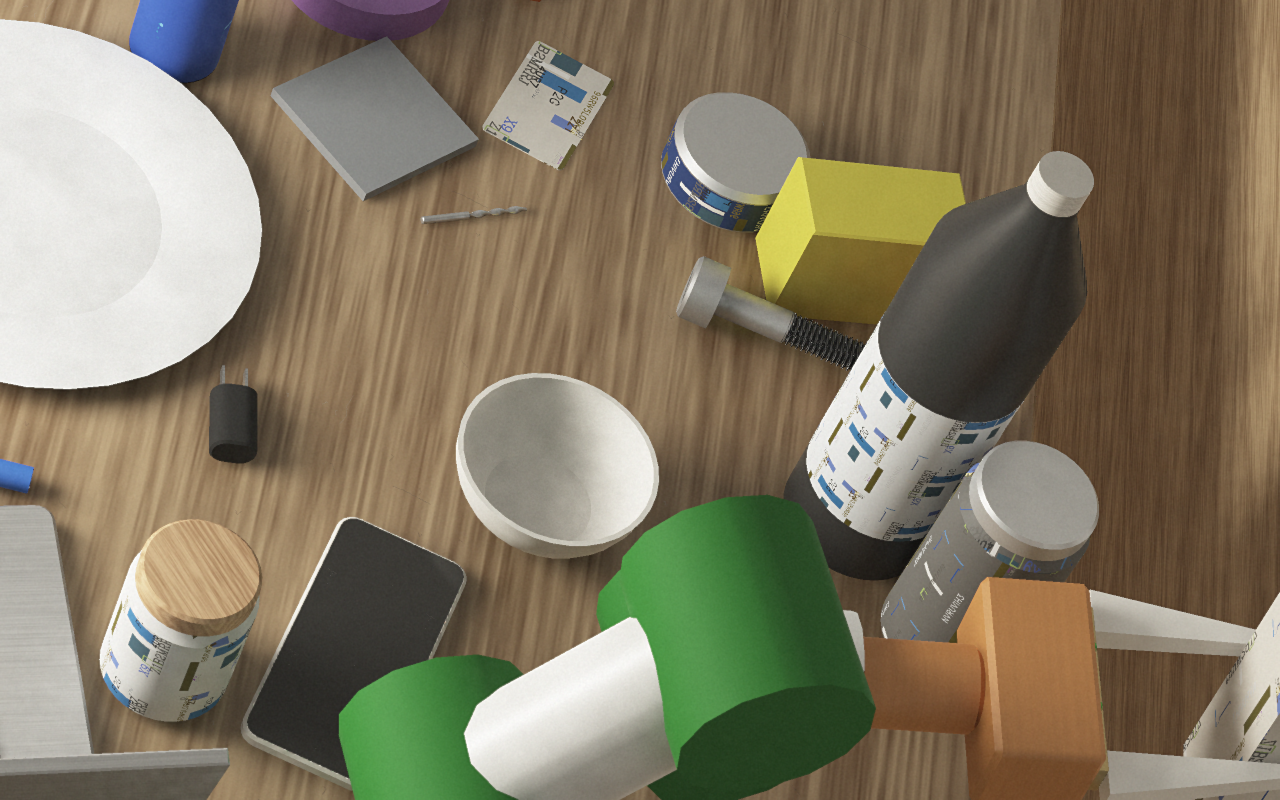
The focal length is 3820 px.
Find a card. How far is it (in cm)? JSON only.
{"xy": [548, 105], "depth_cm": 227.5}
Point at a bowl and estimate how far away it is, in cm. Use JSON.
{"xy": [555, 465], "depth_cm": 211.3}
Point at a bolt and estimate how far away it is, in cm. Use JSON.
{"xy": [759, 315], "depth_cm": 219.4}
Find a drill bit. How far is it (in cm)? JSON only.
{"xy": [469, 215], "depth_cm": 220.2}
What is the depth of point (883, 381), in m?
2.030
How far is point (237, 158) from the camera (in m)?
2.161
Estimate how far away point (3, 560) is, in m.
1.959
